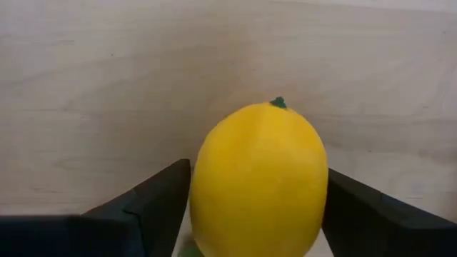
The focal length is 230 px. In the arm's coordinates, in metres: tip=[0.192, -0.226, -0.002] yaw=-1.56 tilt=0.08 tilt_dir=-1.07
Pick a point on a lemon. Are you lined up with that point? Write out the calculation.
Lemon: at (258, 178)
Spot straight below the gripper: (251, 169)
Gap right in the image ~ -0.002 m
Gap up in the image ~ 0.012 m (measured in the arm's xy plane; from this camera angle, the point appears below the landing spot)
Image right, in the arm's axes = (cos(yaw), sin(yaw)) = (cos(-1.56), sin(-1.56)) = (0.011, -1.000)
Image up, in the arm's axes = (-sin(yaw), cos(yaw)) = (1.000, 0.011)
Move = gap right * image right + gap up * image up = -0.002 * (0.011, -1.000) + 0.012 * (1.000, 0.011) = (0.012, 0.002) m
Target = tip + move = (0.192, -0.226) + (0.012, 0.002) = (0.204, -0.224) m
Length of the move = sqrt(0.012**2 + 0.002**2) = 0.012 m
Lined up (within 0.02 m)? 0.012 < 0.02, so yes
